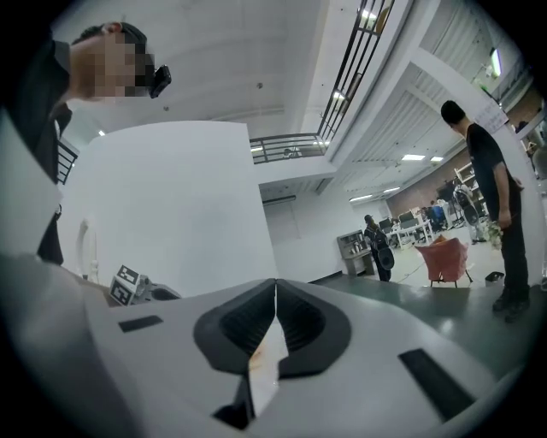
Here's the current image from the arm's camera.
camera to the spot at pixel column 369, row 279 distance pls
a. 4.44 meters b. 2.15 meters
Answer: b.
camera to the spot at pixel column 269, row 139 distance pls
a. 1.66 meters b. 2.92 meters
Answer: b.
camera to the spot at pixel column 227, row 263 distance pls
a. 0.29 meters b. 0.57 meters
Answer: b.
camera to the spot at pixel column 168, row 264 distance pls
a. 0.52 meters b. 0.13 meters c. 0.26 meters
Answer: a.
